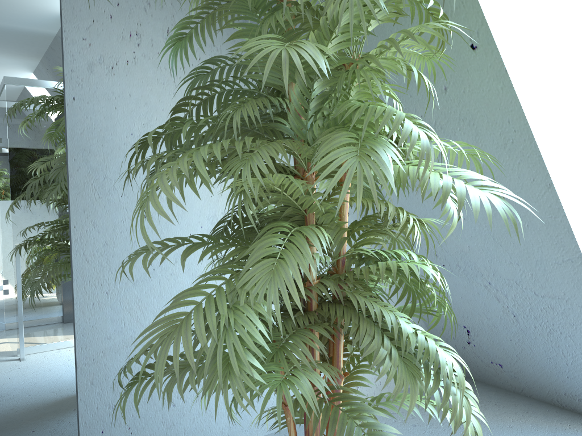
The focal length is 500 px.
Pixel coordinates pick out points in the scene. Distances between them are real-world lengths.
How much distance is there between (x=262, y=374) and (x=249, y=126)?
1.83ft

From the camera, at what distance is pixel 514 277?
223cm

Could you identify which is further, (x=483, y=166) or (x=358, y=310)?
(x=483, y=166)

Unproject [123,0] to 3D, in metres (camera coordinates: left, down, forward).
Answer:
(0.67, -0.87, 2.03)

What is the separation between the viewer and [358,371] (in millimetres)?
1325

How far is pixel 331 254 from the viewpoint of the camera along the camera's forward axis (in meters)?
1.24

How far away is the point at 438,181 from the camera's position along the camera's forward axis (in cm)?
94

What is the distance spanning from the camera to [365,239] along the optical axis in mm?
1332

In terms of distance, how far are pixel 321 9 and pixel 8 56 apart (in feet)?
4.10

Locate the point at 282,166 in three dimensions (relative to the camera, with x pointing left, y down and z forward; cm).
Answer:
(2, -12, 117)

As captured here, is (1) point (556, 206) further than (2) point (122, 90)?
No

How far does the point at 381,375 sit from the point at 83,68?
1621mm

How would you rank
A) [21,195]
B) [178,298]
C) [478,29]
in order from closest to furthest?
[178,298] → [478,29] → [21,195]

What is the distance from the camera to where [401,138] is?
815mm

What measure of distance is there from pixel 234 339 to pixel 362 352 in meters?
0.50

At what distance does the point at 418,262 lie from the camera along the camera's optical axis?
1.13 metres

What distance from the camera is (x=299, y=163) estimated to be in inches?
46.7

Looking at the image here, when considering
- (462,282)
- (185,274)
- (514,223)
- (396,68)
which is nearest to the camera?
(514,223)

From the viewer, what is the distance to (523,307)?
7.61 ft

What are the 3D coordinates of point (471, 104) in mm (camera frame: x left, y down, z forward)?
(-637, -400, 1779)

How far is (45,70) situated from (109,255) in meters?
0.74

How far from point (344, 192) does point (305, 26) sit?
539mm

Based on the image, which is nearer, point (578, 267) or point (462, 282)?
point (578, 267)
